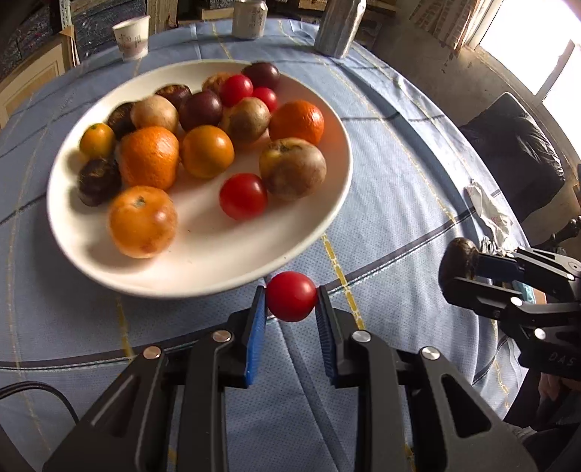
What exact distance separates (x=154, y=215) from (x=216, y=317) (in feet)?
0.23

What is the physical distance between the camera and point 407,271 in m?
0.17

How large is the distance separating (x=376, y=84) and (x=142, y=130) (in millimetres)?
382

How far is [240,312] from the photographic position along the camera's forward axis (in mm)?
99

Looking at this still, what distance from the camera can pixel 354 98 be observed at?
274mm

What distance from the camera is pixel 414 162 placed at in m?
0.24

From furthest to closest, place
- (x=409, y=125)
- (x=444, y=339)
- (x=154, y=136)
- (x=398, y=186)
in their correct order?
(x=409, y=125) → (x=398, y=186) → (x=444, y=339) → (x=154, y=136)

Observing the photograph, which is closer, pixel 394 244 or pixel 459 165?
pixel 394 244

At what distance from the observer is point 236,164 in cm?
17.2

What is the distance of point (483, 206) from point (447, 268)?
0.22 m

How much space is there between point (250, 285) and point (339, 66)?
0.40 meters

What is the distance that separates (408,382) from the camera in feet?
0.20

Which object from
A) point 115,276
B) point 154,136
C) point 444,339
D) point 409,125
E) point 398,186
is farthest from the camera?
point 409,125

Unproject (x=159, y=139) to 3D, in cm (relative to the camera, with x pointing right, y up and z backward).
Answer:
(-8.2, 6.0, -11.8)

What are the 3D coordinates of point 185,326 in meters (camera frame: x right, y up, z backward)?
(-0.065, -0.056, -0.124)

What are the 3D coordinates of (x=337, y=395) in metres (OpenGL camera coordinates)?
(0.031, -0.105, -0.123)

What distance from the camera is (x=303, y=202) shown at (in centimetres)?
15.7

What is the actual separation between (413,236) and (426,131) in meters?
0.21

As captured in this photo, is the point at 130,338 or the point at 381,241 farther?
the point at 381,241

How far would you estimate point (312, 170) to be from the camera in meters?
0.14

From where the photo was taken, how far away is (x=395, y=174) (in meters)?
0.22

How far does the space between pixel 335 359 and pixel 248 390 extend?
0.264ft

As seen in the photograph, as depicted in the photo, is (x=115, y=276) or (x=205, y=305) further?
(x=205, y=305)
